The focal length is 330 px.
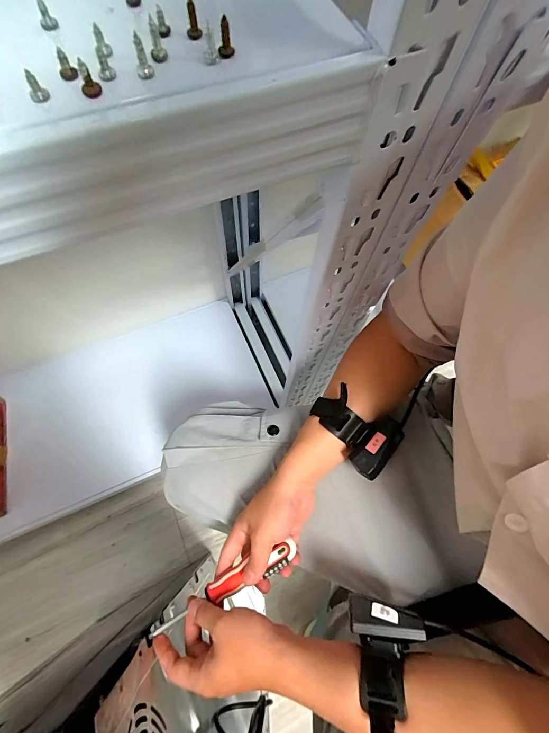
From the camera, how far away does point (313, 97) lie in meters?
0.15

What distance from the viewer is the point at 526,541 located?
0.794 feet

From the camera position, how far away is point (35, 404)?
90.9 centimetres

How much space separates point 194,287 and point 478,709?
0.94 metres

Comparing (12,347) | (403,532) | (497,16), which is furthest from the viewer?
(12,347)

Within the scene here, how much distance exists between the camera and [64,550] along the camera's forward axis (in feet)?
2.93

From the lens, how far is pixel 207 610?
35.2cm

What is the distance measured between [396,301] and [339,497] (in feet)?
0.81

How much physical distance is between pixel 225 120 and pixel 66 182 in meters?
0.07

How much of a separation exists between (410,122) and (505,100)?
2.72 inches

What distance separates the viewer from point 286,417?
18.04 inches

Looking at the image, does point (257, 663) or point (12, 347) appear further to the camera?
point (12, 347)

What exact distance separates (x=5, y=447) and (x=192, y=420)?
0.67 meters

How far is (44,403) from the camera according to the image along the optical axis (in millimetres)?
918

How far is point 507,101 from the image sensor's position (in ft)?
0.67

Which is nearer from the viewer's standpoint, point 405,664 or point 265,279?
point 405,664

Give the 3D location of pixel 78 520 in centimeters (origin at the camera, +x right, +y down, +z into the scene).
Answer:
(-54.0, 42.4, 91.5)

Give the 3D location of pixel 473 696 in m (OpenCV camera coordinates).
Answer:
(0.159, 0.263, 0.265)

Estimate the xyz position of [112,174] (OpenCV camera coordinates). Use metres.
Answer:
(-0.071, -0.084, 0.146)

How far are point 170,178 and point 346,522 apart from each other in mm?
403

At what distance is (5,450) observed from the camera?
81.8cm

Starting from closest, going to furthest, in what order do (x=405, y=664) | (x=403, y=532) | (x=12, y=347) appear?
(x=405, y=664)
(x=403, y=532)
(x=12, y=347)
